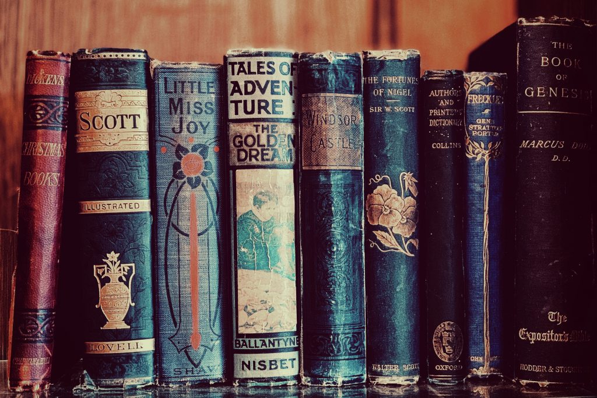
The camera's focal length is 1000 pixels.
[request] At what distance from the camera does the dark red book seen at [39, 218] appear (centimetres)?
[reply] Along the camera's viewing axis, the dark red book seen at [39, 218] is 55.7cm out.
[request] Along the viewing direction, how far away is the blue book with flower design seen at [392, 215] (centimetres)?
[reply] The range from the camera to the blue book with flower design seen at [392, 215] is 57.0cm.
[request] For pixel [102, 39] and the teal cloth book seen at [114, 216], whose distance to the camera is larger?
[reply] Between pixel [102, 39] and the teal cloth book seen at [114, 216], the one lying at greater depth is pixel [102, 39].
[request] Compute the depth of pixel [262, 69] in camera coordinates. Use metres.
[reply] The camera sees pixel [262, 69] at a depth of 0.566m.
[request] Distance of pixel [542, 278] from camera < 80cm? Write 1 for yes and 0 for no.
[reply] 1
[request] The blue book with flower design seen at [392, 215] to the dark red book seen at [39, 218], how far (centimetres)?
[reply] As the crow flies, the blue book with flower design seen at [392, 215] to the dark red book seen at [39, 218] is 19.7cm.
